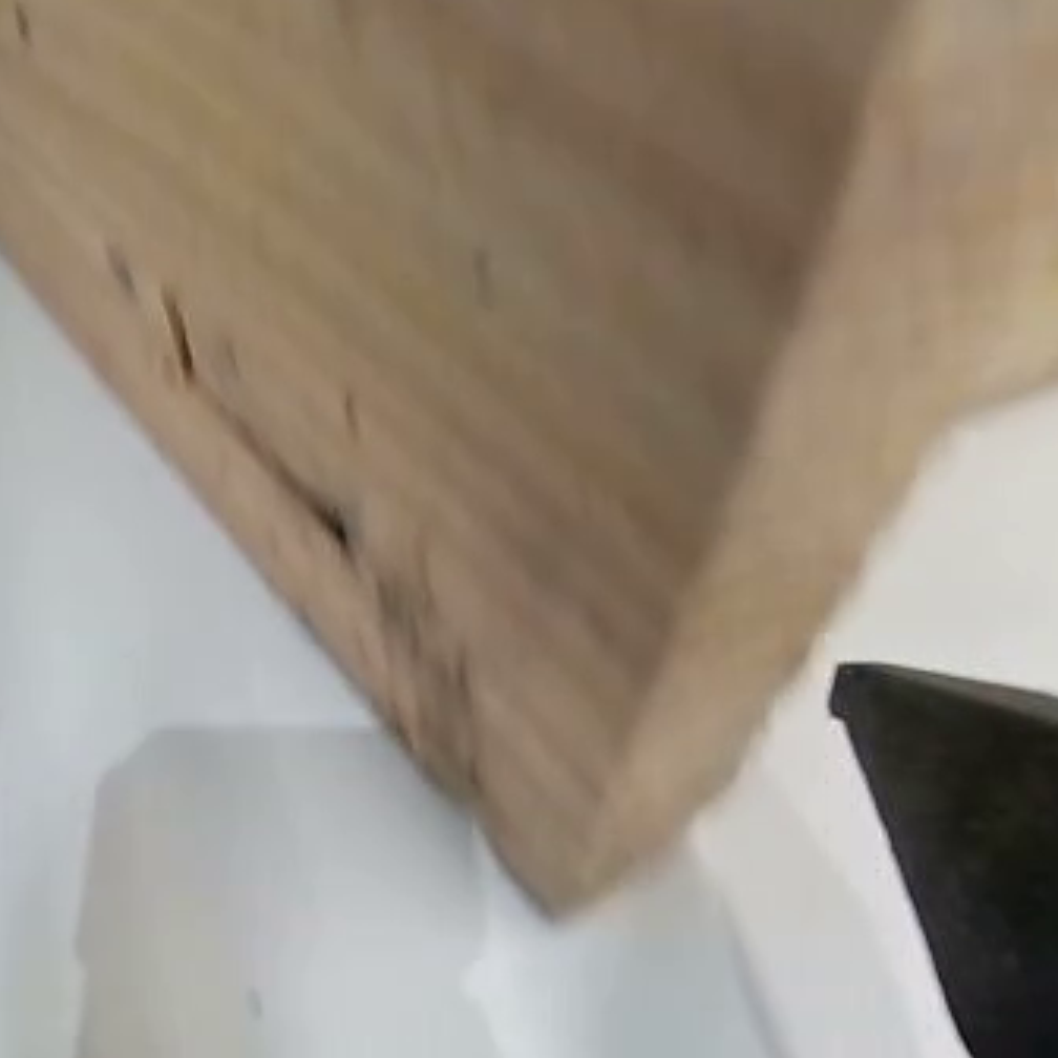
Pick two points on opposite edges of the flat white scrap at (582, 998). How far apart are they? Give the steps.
True size ≈ 3.1 cm
Endpoints: (481, 1005), (739, 988)
Apparent size = √((739 - 481)² + (1005 - 988)²) = 259 px
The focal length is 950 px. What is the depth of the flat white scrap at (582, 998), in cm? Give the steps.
Depth = focal length × true size / apparent size = 950 × 3.1 / 259 = 11.4 cm
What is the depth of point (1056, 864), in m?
0.068
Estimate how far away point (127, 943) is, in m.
0.113
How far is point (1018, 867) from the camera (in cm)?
7.2
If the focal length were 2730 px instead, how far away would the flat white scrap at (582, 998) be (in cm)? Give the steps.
Depth = focal length × true size / apparent size = 2730 × 3.1 / 259 = 32.7 cm
